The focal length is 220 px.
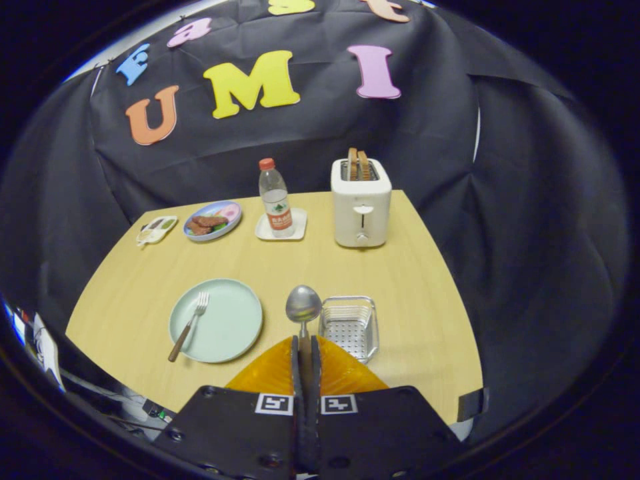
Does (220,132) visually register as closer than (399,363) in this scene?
No

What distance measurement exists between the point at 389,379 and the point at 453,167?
86.7 centimetres

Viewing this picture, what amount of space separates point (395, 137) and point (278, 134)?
438 mm

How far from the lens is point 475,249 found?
0.708 m

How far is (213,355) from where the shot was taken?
0.294 metres

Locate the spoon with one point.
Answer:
(304, 306)

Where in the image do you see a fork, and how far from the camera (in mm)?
(189, 327), 324 mm

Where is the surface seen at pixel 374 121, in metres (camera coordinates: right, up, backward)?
(0.203, 0.496, -0.652)

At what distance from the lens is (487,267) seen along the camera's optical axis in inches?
24.57

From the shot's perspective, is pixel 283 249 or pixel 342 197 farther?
pixel 283 249

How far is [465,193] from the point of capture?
0.739m

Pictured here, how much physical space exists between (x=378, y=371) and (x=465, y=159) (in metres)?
0.897

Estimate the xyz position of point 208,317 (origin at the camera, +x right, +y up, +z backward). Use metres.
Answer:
(-0.224, -0.178, -0.365)

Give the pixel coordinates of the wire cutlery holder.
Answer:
(349, 327)

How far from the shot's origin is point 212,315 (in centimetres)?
37.0

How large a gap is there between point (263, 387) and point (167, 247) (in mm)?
692

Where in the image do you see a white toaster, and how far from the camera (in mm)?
(361, 203), 398 mm

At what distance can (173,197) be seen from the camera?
2.715ft

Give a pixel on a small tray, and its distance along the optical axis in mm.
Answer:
(156, 230), 619 mm

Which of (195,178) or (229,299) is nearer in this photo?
(229,299)

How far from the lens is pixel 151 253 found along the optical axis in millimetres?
551

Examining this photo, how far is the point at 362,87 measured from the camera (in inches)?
21.91

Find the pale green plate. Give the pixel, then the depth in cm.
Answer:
[227, 334], 33.4 cm
